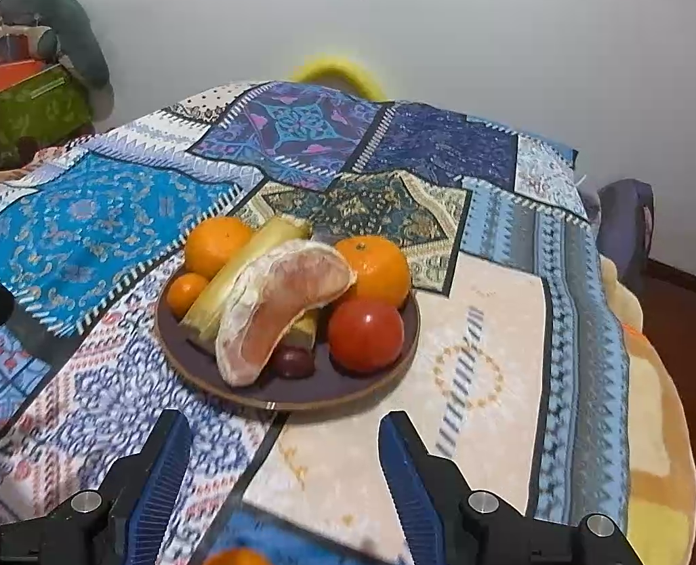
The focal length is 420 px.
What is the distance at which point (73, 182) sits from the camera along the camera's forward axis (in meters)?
0.408

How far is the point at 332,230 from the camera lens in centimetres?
40.8

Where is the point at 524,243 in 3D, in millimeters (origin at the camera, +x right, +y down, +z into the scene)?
(196, -45, 435)

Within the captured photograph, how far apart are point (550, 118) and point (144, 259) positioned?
1328 millimetres

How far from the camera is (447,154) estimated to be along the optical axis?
0.518 meters

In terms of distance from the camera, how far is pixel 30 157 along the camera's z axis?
895mm

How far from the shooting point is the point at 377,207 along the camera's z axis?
44.1 centimetres

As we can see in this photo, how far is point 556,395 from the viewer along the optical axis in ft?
0.917

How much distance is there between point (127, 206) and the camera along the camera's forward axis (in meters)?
0.390

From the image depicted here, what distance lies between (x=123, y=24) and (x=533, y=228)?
1.532 m

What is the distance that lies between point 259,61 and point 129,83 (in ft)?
1.773

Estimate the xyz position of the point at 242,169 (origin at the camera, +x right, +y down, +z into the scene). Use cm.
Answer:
(-12.3, -13.8, 48.0)

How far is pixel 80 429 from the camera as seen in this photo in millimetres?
218

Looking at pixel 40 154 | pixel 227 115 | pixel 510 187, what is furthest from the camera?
pixel 40 154

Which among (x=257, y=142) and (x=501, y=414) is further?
(x=257, y=142)

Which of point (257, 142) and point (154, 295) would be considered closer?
point (154, 295)

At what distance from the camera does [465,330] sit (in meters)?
0.318

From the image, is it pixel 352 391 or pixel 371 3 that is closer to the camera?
pixel 352 391

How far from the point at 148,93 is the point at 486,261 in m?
1.485

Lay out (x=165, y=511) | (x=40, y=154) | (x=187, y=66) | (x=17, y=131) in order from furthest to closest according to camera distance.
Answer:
(x=187, y=66), (x=17, y=131), (x=40, y=154), (x=165, y=511)

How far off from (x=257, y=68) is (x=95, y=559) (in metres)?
1.470

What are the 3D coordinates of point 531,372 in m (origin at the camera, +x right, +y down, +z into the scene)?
(0.142, 0.064, 0.293)

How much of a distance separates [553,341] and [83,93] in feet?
5.735
